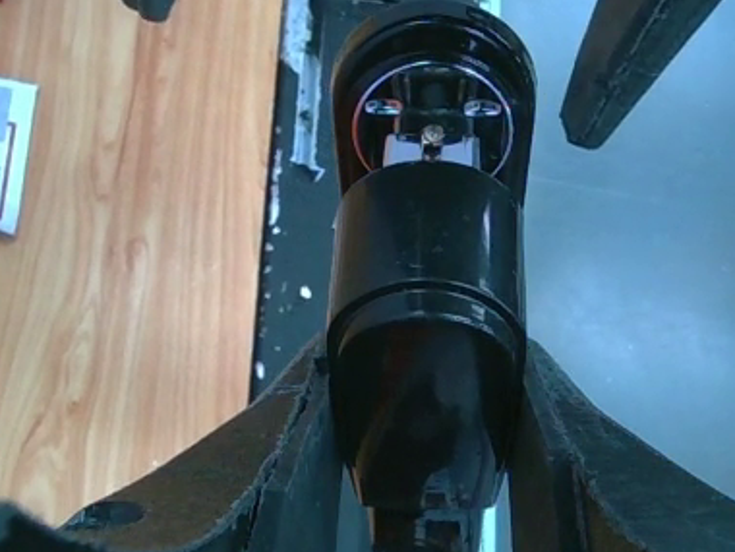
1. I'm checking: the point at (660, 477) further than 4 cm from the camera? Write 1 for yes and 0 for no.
1
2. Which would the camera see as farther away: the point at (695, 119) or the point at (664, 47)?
the point at (695, 119)
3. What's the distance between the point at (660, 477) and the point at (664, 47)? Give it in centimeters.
roughly 5.9 cm
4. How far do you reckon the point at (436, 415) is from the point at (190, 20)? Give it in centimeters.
roughly 34.5 cm
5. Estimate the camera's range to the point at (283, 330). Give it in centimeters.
roughly 40.2 cm
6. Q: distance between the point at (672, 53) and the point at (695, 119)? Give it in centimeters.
roughly 48.1 cm
